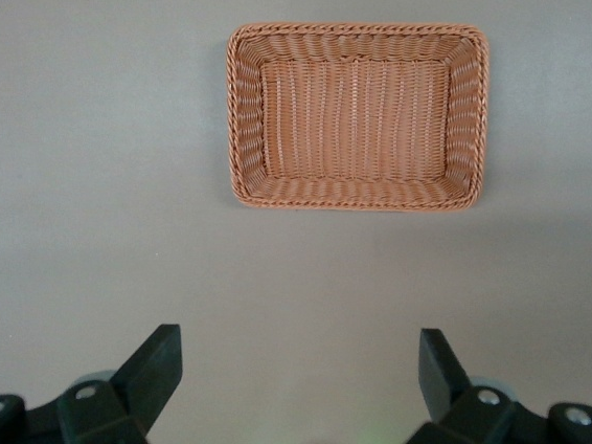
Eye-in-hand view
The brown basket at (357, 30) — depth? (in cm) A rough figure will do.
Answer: 53 cm
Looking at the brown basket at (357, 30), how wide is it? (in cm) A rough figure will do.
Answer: 25 cm
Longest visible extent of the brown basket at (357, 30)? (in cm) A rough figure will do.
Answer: 35 cm
